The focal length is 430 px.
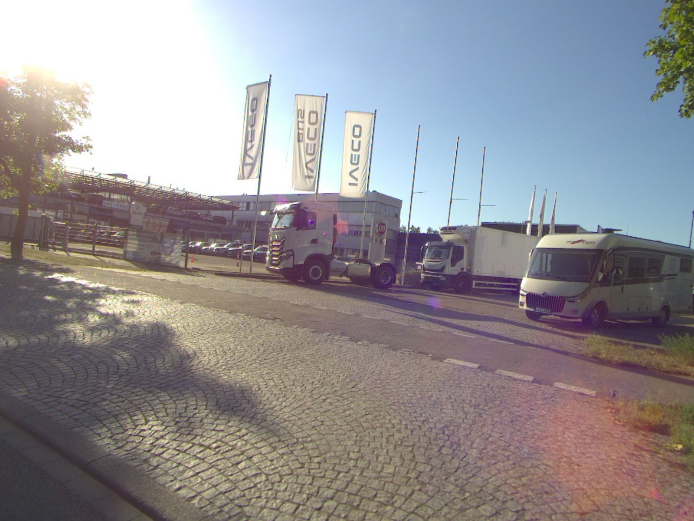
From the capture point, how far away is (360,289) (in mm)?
18537

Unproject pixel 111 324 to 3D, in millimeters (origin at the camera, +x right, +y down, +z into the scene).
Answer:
(-3665, 965, 6853)

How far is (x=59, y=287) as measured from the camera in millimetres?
10513

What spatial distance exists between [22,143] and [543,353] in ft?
74.1

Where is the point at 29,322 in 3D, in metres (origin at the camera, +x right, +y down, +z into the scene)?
(-4.74, 0.89, 6.62)

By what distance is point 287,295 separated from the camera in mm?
12951

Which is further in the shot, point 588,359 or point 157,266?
point 157,266

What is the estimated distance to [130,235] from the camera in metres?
22.0

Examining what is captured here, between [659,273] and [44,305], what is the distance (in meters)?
16.4

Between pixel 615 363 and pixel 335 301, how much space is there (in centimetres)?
732

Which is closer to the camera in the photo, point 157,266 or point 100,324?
point 100,324

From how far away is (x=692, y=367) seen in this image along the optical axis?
6.98 m

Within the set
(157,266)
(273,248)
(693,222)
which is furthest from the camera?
(693,222)

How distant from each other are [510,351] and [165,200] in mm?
72053

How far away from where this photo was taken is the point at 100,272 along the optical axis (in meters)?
15.3

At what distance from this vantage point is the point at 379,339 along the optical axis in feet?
24.3

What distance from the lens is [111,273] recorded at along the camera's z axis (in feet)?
50.3

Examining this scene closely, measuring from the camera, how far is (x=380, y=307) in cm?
1203

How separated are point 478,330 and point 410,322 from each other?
155 cm

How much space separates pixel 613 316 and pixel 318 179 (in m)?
14.4

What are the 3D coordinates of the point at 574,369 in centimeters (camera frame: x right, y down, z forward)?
(353, 162, 644)

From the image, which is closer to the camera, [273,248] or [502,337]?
[502,337]

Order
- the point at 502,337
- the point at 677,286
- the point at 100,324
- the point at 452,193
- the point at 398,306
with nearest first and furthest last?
1. the point at 100,324
2. the point at 502,337
3. the point at 398,306
4. the point at 677,286
5. the point at 452,193
